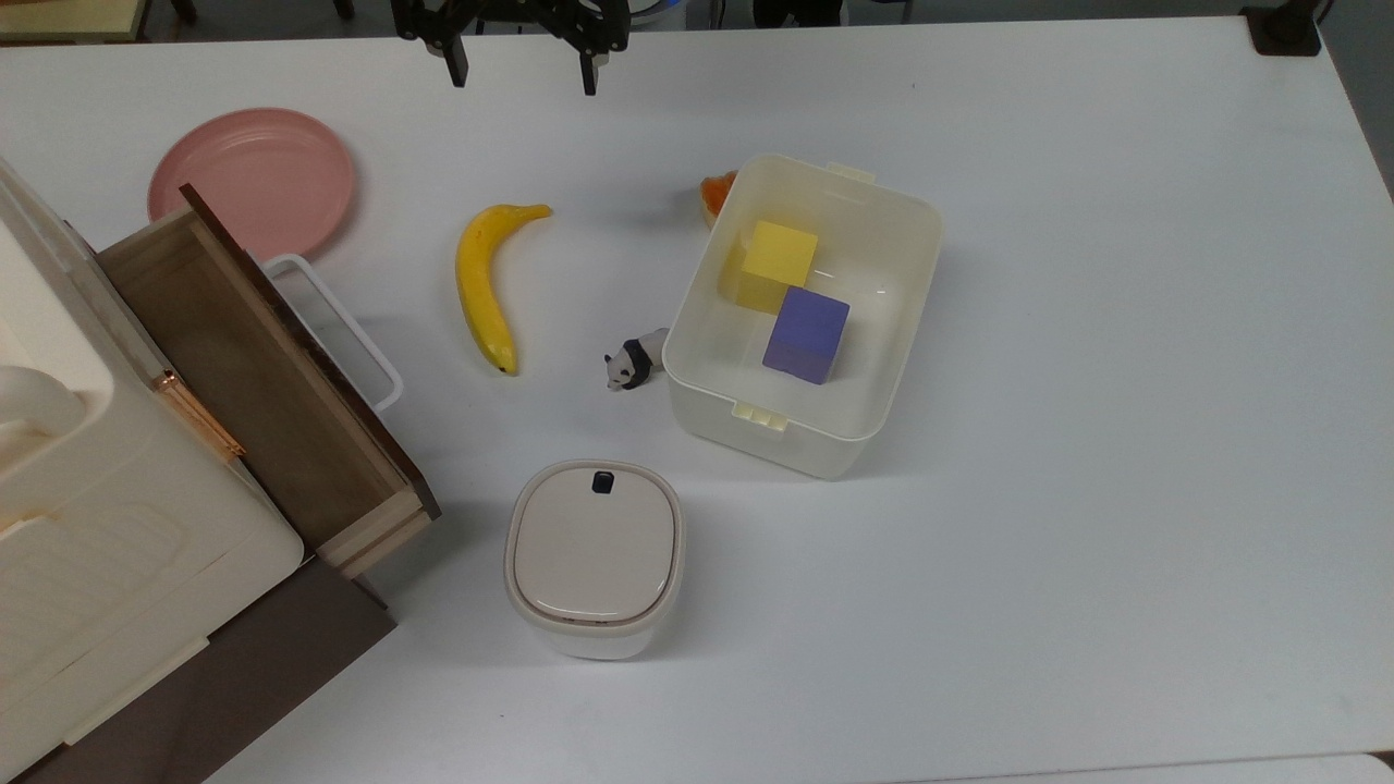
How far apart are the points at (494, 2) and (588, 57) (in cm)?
7.1
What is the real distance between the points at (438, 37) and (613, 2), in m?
0.123
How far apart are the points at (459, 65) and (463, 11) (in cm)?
6.4
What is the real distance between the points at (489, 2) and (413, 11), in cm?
5.2
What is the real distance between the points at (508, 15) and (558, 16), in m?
0.033
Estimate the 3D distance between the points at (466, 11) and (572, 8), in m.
0.067
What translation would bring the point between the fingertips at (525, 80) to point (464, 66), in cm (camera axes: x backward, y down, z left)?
0.2, -0.9, 4.3
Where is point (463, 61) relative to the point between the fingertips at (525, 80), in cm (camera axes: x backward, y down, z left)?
0.3, -1.2, 4.3
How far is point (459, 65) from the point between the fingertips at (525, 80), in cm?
4.6
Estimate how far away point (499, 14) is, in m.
0.619
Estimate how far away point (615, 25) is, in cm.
61.8
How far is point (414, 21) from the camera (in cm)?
62.8
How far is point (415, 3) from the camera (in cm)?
63.9
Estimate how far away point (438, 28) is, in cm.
63.1
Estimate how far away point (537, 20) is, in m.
0.612
